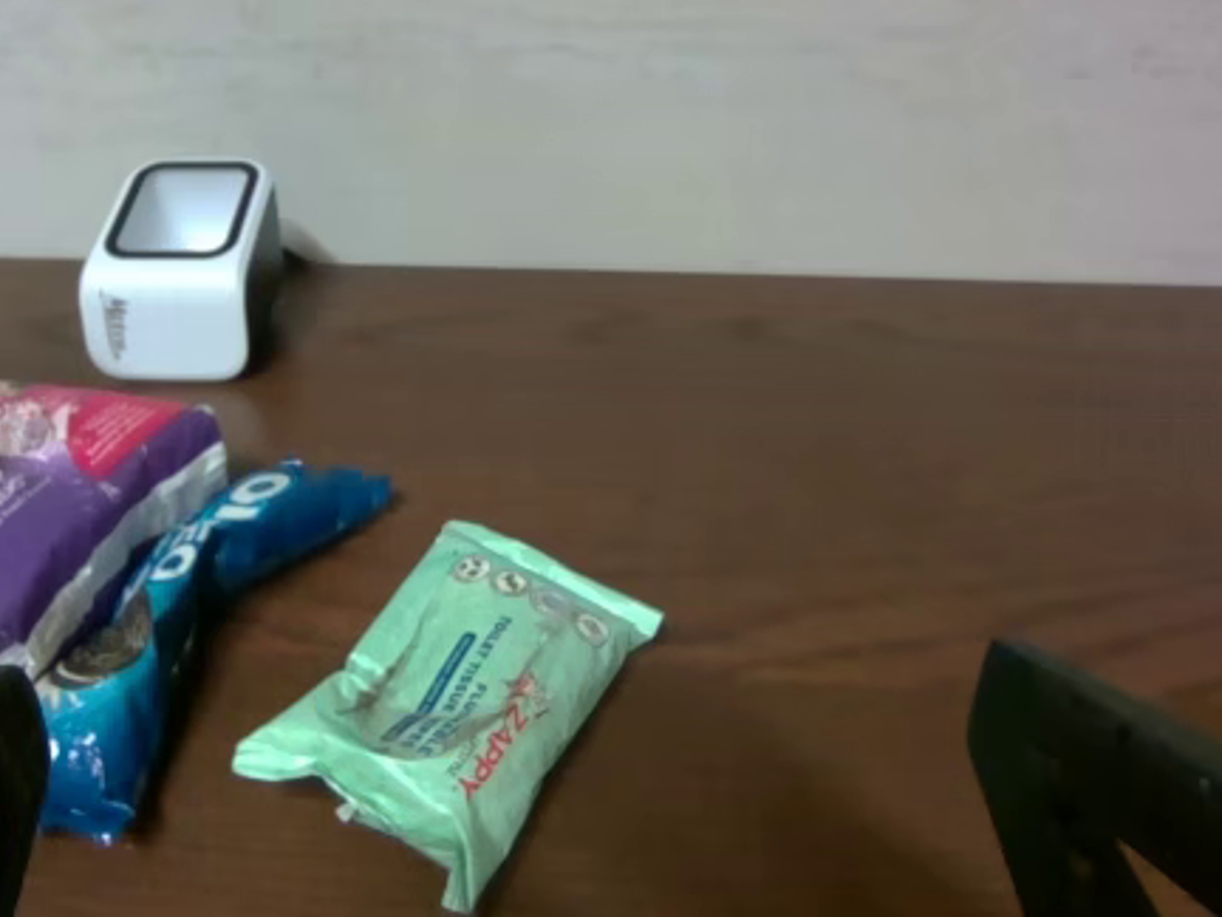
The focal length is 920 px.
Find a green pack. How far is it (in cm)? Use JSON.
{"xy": [431, 731], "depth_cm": 25.7}
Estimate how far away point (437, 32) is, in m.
0.545
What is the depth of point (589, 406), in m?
0.467
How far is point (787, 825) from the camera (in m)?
0.266
